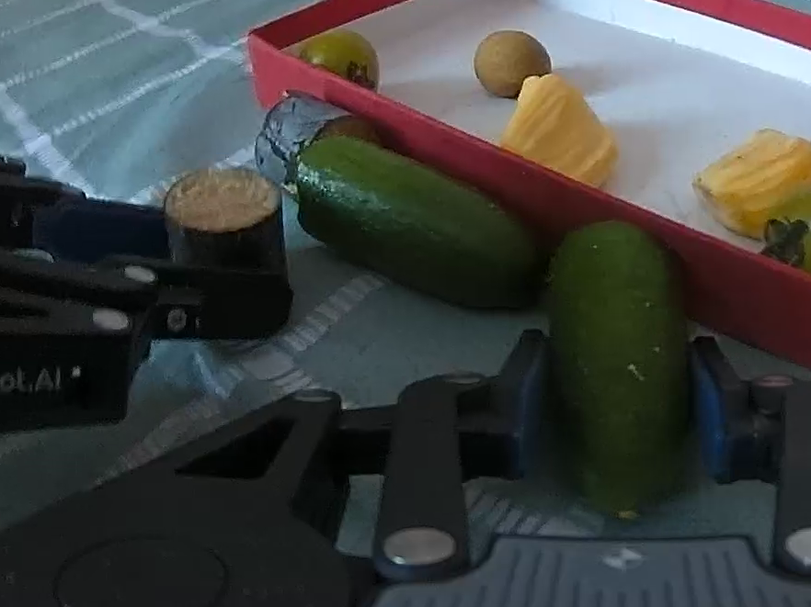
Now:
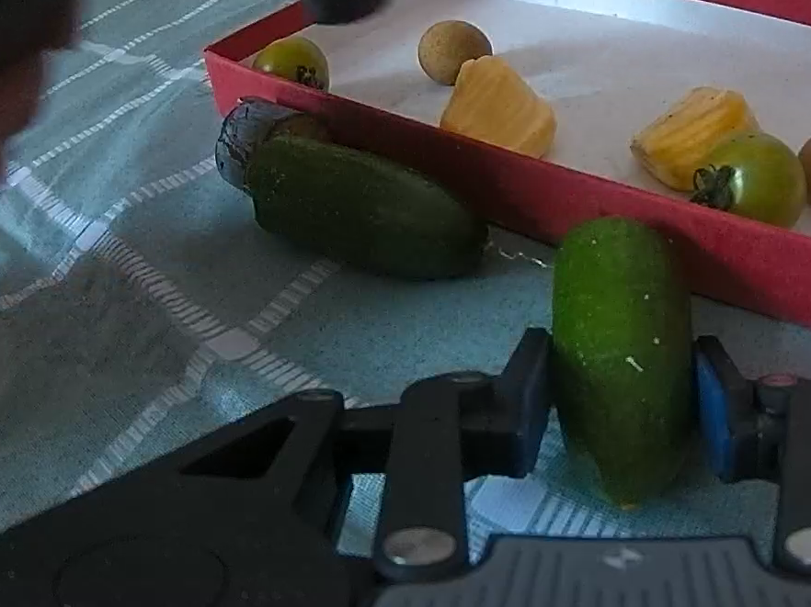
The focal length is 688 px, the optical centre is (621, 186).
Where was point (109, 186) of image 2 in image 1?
[136, 169]
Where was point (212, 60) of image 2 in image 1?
[256, 44]
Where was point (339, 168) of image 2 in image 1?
[396, 183]
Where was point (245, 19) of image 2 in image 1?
[292, 3]
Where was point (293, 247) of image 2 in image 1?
[334, 258]
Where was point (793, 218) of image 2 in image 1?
out of view
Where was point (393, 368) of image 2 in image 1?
hidden
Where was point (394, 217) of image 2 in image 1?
[453, 242]
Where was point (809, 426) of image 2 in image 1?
on the gripper
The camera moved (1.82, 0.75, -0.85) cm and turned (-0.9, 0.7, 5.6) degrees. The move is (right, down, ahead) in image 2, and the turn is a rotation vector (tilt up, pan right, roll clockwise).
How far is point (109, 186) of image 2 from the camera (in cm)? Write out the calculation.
In image 1: (136, 169)
Lens distortion: too large to triangulate
Estimated depth ≈ 21.8 cm
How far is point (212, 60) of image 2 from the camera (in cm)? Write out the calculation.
In image 1: (256, 44)
Lens distortion: too large to triangulate
Estimated depth ≈ 24.3 cm
